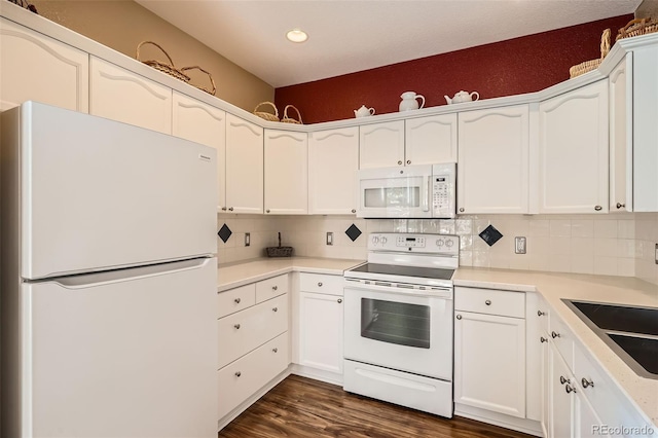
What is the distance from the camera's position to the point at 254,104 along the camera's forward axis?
118 inches

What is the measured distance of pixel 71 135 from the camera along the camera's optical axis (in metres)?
0.99

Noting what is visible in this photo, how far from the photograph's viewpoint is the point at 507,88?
2426 mm

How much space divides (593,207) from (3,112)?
2785mm

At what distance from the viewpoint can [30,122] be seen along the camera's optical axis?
0.91 m

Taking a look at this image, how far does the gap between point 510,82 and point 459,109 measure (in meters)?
0.52

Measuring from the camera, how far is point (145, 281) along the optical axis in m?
1.22

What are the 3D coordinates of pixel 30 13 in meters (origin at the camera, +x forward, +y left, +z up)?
(1.25, 1.20, 0.82)

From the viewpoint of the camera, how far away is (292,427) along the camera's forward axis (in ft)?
6.45

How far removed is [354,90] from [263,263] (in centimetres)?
180

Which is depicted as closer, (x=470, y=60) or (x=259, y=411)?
(x=259, y=411)

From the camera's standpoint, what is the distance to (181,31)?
2.27 metres

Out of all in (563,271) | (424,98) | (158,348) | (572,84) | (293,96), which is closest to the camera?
(158,348)

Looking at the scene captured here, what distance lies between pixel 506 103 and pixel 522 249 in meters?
1.08

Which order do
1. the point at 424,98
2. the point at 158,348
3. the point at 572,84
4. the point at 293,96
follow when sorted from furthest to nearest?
the point at 293,96, the point at 424,98, the point at 572,84, the point at 158,348

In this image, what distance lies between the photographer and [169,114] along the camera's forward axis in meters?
1.86

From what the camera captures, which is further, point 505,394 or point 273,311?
point 273,311

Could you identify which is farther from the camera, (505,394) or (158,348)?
(505,394)

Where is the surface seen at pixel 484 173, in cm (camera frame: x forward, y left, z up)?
(225, -112, 33)

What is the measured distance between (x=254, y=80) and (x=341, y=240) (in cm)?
175

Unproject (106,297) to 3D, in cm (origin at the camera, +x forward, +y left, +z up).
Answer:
(108, 77, -27)

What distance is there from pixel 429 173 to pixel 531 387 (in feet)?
4.92

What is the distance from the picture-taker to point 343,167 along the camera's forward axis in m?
2.73
